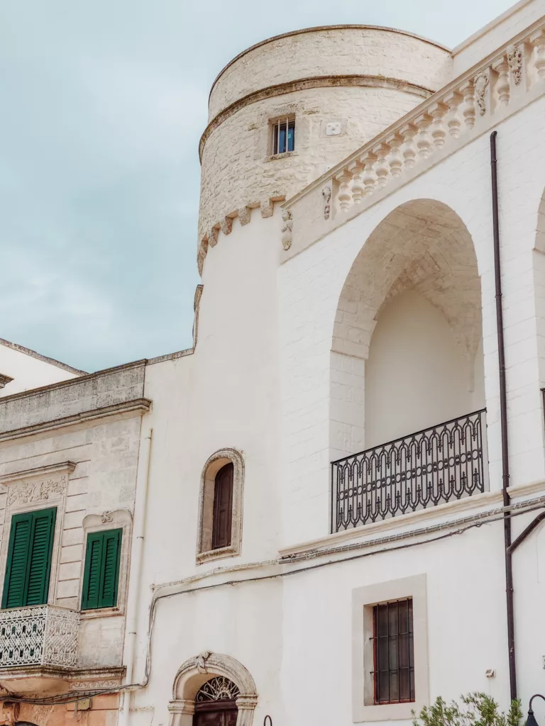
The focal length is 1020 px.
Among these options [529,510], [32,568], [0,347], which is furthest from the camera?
[0,347]

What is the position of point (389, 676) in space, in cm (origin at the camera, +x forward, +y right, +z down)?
(1101, 127, 338)

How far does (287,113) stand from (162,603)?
7.44 metres

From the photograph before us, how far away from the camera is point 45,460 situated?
16.5m

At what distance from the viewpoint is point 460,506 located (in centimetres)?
1044

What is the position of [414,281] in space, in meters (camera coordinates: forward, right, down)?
(14.18, 1.97, -1.14)

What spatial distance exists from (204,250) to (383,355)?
12.3 feet

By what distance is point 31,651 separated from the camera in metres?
14.3

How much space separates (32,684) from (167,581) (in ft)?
8.21

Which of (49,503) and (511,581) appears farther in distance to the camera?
(49,503)

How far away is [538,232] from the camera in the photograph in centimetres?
1052

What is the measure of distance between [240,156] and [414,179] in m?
3.97

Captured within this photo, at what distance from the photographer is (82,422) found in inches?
635

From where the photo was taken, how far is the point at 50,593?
15.4 meters

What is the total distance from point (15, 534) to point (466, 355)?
7.64m

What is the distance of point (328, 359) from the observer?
42.7 ft

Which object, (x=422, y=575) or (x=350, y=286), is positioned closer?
(x=422, y=575)

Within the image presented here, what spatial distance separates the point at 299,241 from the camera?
14203 millimetres

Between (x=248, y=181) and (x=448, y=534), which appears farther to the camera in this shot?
(x=248, y=181)

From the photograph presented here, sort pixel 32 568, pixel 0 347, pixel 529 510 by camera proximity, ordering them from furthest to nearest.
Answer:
pixel 0 347
pixel 32 568
pixel 529 510

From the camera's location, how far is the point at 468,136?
11.7m

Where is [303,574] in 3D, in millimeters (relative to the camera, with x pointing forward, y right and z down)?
(12336, 373, 2562)

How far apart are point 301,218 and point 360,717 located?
678 centimetres
